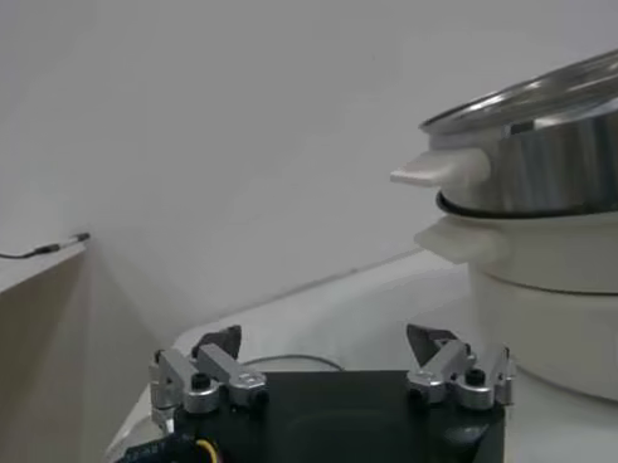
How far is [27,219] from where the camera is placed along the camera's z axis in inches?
27.01

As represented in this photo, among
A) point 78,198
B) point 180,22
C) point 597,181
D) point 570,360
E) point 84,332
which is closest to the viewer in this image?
point 597,181

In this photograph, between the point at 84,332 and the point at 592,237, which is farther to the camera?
the point at 84,332

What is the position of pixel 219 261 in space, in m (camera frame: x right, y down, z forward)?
(-0.154, 0.051, 0.709)

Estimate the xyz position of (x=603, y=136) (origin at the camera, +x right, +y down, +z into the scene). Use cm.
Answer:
(15.7, -5.1, 22.2)

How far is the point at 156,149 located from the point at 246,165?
0.478 feet

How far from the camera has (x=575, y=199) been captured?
0.242 meters

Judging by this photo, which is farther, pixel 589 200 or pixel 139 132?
pixel 139 132

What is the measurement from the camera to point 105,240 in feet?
2.286

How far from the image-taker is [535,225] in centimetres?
26.3

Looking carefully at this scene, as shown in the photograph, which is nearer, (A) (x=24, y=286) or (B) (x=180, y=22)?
(B) (x=180, y=22)

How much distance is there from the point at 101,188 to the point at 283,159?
305 millimetres

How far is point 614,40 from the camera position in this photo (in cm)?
63.4

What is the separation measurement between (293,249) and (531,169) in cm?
48.5

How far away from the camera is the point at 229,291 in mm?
723

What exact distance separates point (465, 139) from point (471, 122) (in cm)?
1.4

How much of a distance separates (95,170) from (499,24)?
67.2cm

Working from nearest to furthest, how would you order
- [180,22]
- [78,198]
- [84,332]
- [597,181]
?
[597,181] → [180,22] → [78,198] → [84,332]

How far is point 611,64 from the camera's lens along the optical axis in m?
0.412

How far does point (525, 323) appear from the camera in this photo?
30.7cm

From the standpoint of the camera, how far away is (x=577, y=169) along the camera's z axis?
0.774 feet

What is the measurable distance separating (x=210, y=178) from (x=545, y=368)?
0.533m

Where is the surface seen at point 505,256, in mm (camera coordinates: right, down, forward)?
(139, 17, 294)
